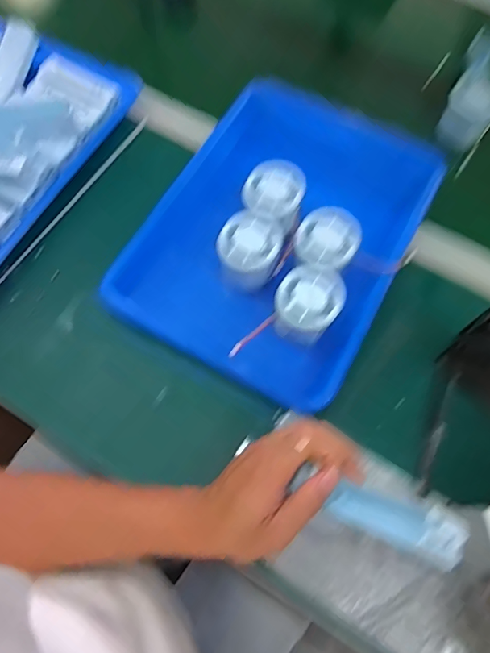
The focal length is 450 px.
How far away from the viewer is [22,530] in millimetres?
347

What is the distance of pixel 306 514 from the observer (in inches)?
12.67

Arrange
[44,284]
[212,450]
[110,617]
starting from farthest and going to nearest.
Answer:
1. [44,284]
2. [212,450]
3. [110,617]

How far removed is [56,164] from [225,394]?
0.320 m

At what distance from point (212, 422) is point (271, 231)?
19.1 centimetres

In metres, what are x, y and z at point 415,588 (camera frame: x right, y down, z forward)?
(0.138, 0.211, 0.366)

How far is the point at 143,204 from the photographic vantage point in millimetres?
535

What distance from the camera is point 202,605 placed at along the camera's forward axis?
479 mm

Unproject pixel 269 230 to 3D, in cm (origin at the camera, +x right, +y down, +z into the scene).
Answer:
(2.3, -9.2, 43.1)

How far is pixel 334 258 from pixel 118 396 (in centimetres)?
24.5

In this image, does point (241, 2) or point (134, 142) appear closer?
point (134, 142)

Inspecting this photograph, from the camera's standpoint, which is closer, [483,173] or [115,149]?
[115,149]

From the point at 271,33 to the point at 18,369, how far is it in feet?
4.286

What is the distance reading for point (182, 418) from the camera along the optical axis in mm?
431

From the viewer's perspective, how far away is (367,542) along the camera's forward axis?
0.383 metres

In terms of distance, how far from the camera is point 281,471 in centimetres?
32.3

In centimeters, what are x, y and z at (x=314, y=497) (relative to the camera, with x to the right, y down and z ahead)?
(5.0, 12.2, 32.2)

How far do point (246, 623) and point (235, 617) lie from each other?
13 millimetres

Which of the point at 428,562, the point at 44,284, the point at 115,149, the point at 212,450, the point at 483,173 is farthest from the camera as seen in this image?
the point at 483,173

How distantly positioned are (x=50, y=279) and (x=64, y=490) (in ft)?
0.738

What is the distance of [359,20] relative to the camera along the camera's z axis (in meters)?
0.938

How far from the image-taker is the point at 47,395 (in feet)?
1.469

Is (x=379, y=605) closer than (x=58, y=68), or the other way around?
(x=379, y=605)
